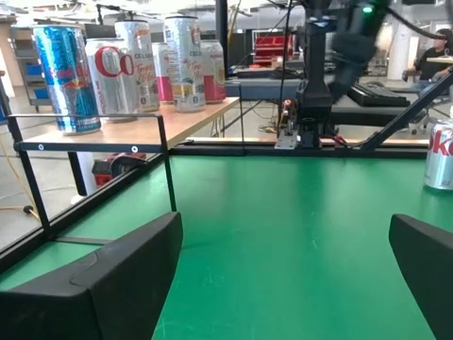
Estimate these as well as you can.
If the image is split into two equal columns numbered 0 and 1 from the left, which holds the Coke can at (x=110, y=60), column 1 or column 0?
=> column 0
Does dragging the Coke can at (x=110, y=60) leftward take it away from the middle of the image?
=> yes
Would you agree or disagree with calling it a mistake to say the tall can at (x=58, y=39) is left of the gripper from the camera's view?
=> disagree
